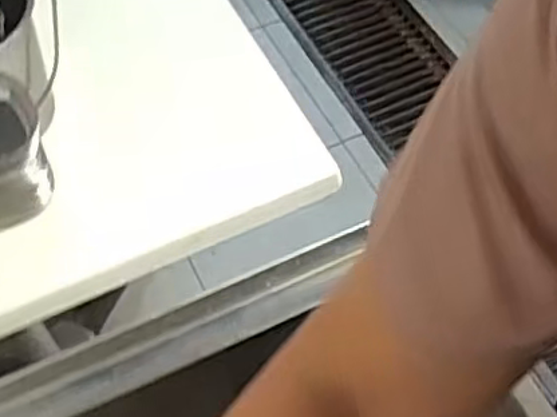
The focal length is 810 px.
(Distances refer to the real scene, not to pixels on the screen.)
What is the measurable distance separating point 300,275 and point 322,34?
1.440 meters

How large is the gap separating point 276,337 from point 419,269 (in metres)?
0.368

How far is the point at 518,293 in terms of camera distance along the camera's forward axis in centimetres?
26.6

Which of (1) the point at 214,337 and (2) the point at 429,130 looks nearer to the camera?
(2) the point at 429,130

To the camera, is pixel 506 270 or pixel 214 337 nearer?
pixel 506 270

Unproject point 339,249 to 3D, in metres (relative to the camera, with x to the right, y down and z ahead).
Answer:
(0.051, 0.034, 0.674)

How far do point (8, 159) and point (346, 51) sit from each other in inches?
54.15

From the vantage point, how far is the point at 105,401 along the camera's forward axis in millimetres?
619

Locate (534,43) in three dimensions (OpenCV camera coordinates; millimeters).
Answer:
(76, -49, 235)

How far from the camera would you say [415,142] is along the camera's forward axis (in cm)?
30.4

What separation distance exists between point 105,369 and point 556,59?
0.492 metres

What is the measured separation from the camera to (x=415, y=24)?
200.3 cm

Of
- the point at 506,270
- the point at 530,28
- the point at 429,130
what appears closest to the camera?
the point at 530,28

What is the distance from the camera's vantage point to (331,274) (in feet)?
2.194

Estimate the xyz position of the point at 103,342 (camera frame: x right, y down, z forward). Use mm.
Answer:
(-137, 106, 643)

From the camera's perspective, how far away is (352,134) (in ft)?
5.844

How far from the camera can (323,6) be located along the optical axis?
2.119 metres

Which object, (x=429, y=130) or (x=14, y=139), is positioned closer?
(x=429, y=130)

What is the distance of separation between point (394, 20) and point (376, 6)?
0.290 ft

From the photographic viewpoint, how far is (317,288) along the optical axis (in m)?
0.664

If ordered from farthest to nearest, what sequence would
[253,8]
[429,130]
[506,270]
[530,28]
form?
[253,8]
[429,130]
[506,270]
[530,28]

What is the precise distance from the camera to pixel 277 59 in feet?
6.128

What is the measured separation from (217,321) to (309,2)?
1600 millimetres
